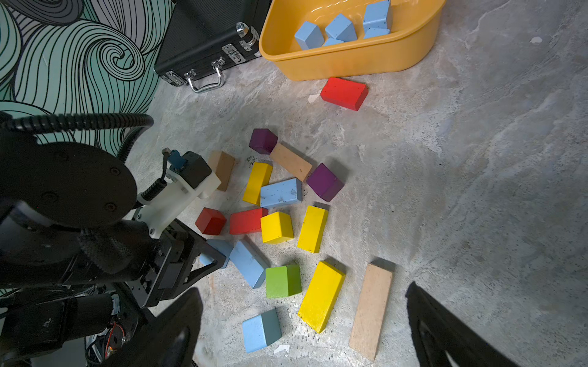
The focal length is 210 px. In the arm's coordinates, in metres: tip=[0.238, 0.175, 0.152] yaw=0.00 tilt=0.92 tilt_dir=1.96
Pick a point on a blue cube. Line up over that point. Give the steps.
Blue cube: at (309, 36)
Where the gripper would land: (360, 281)
Offset right in the picture ≈ -0.040 m
Offset up in the picture ≈ 0.324 m
Picture right, in the arm's axes = (cos(yaw), sin(yaw)) = (cos(0.00), sin(0.00)) = (1.000, 0.000)
Picture up, in the arm's axes = (-sin(yaw), cos(yaw)) = (0.000, 1.000)
Move = offset right · picture right + offset up · picture up = -0.040 · (1.000, 0.000) + 0.324 · (0.000, 1.000) = (-0.040, 0.324) m
Goal = tip + move = (0.238, 0.175) + (-0.040, 0.324) = (0.198, 0.499) m
Length of the move = √((-0.040)² + 0.324²) = 0.326 m
Already lined up (within 0.02 m)? 0.326 ≥ 0.02, so no
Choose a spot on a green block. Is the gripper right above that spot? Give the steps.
Green block: at (282, 278)
Where the gripper would land: (360, 281)
Offset right in the picture ≈ -0.083 m
Offset up in the picture ≈ 0.001 m
Picture right, in the arm's axes = (cos(yaw), sin(yaw)) = (cos(0.00), sin(0.00)) = (1.000, 0.000)
Picture up, in the arm's axes = (-sin(yaw), cos(yaw)) = (0.000, 1.000)
Move = offset right · picture right + offset up · picture up = -0.083 · (1.000, 0.000) + 0.001 · (0.000, 1.000) = (-0.083, 0.001) m
Goal = tip + move = (0.238, 0.175) + (-0.083, 0.001) = (0.155, 0.176) m
Length of the move = √((-0.083)² + 0.001²) = 0.083 m
Lined up (within 0.02 m)? 0.083 ≥ 0.02, so no
